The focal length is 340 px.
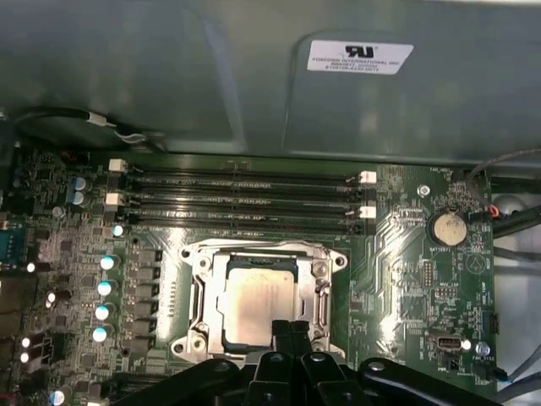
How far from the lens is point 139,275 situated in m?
0.197

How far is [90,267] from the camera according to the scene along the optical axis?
203mm

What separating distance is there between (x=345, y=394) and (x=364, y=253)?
12.5cm

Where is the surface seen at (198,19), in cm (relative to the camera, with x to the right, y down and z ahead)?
(-1.9, -5.1, 9.1)

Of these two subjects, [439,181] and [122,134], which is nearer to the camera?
[122,134]

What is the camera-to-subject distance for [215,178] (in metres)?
0.209

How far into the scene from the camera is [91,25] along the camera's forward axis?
0.097 meters

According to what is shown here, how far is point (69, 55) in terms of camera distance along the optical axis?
0.114 m

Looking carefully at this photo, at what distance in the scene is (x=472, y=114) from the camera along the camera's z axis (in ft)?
0.460

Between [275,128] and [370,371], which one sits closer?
[370,371]

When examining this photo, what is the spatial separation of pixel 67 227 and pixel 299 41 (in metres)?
0.184

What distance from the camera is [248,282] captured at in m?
0.195

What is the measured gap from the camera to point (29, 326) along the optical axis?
7.83 inches

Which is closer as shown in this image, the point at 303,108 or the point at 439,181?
the point at 303,108

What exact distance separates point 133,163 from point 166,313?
0.301ft

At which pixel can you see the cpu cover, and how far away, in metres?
[319, 279], 0.199 metres

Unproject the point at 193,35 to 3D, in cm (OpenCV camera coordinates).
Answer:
(-2.2, -5.1, 9.9)

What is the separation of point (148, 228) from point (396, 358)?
169 mm
